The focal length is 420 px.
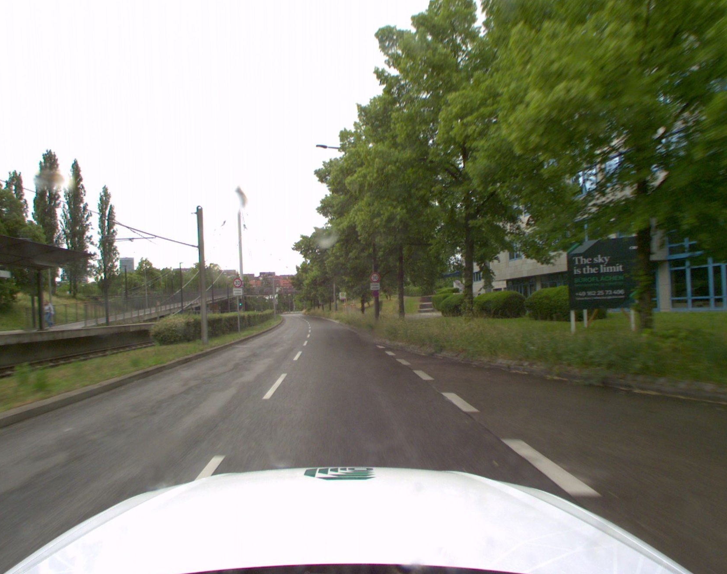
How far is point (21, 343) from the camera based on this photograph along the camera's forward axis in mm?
13722

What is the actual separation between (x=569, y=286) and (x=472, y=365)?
9453mm

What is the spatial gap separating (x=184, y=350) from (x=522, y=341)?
11426mm

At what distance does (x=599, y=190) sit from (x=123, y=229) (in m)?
16.3

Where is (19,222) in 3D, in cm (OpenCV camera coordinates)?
(-4154, -764, 4832)

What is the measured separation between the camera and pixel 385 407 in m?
6.80

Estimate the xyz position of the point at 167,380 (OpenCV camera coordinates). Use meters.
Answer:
(-4.58, 2.16, 9.42)

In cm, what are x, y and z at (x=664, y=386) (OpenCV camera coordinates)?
(540, 180, 799)

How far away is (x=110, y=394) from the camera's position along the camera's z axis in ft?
25.3

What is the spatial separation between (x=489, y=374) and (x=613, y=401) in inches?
126

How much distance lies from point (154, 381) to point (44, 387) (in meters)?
2.17

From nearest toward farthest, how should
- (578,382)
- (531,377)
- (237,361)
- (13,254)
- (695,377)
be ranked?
(695,377) < (578,382) < (531,377) < (237,361) < (13,254)

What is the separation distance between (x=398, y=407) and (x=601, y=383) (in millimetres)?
4783

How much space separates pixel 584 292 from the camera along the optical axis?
63.2ft

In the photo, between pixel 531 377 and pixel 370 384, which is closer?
pixel 370 384

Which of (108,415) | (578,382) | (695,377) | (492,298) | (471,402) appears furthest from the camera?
(492,298)

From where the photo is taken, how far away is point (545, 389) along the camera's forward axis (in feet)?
27.8

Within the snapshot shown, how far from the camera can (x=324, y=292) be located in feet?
214

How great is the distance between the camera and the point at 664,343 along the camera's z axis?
29.1ft

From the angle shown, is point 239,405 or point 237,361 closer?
point 239,405

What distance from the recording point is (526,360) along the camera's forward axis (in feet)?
36.6

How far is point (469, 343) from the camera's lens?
13.6 meters
